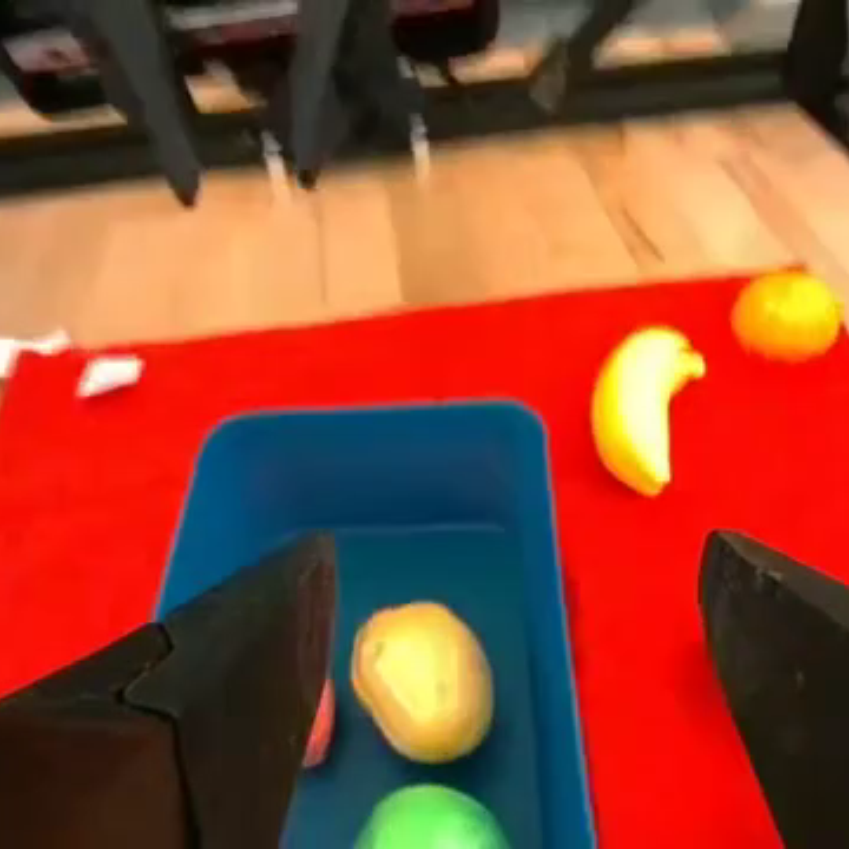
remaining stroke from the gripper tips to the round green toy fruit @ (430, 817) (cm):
6.2
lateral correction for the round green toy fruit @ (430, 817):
left
